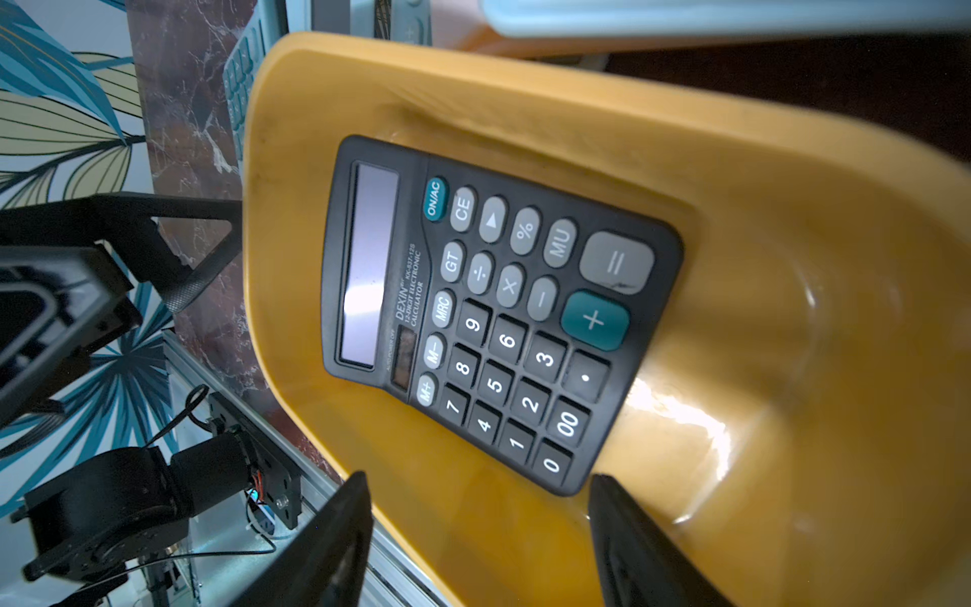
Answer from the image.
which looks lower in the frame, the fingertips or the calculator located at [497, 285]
The fingertips

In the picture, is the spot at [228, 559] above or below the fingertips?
Below

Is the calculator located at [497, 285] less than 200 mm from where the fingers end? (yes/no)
Yes

